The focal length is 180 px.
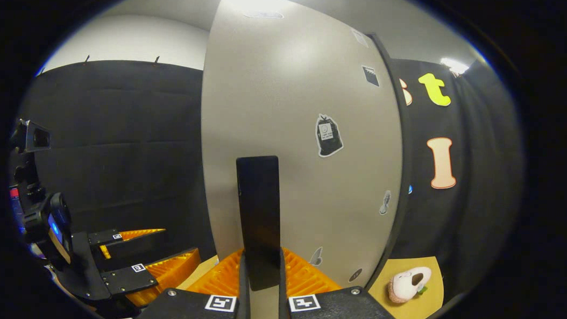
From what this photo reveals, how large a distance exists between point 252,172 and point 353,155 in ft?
0.429

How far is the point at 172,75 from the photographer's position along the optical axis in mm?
546

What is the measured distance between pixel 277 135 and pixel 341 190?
102 millimetres

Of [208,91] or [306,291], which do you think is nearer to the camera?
[306,291]

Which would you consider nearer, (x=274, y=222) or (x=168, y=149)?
(x=274, y=222)

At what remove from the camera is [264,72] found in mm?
152

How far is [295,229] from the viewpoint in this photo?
16.3 centimetres

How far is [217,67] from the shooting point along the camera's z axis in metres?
0.135

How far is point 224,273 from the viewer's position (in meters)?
0.089

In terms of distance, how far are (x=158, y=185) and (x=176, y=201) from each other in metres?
0.111

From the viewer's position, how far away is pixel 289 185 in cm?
15.9

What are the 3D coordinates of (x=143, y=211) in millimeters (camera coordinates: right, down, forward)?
(-515, 211, 451)

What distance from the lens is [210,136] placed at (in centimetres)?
13.1

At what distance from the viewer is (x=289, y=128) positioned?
0.159 metres

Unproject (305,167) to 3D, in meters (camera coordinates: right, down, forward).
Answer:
(0.021, 0.008, 0.166)

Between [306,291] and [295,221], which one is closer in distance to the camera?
[306,291]

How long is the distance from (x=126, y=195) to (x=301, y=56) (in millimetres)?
673
